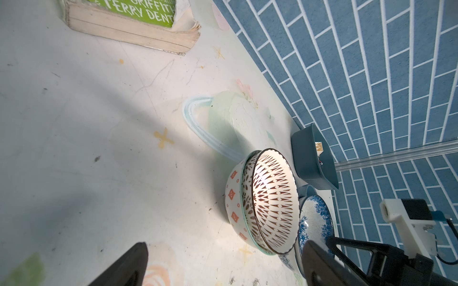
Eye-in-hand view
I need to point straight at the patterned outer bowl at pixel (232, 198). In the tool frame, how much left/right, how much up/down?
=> 1.0 centimeters right, 3.2 centimeters down
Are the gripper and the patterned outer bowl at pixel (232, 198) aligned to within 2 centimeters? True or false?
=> False
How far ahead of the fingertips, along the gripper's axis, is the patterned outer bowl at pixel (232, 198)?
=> 7.3 centimeters
